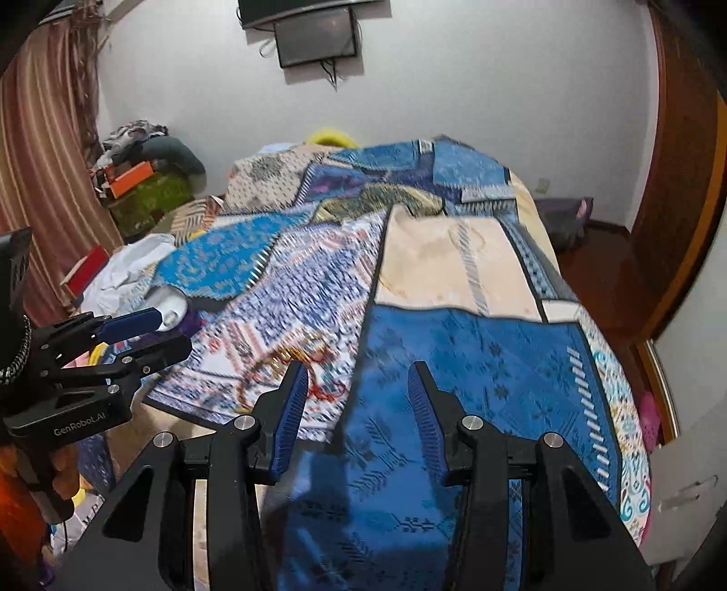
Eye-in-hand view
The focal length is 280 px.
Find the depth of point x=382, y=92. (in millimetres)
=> About 1132 millimetres.
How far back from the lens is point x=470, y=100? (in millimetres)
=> Close to 1073 millimetres.
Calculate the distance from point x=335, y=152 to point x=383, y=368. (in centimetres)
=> They're about 73.6 centimetres apart.
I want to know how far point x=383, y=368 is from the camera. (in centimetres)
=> Somewhere near 19.1 centimetres.
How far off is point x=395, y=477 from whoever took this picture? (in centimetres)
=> 12.5 centimetres from the camera.
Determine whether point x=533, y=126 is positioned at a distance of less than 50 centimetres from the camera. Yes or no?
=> no
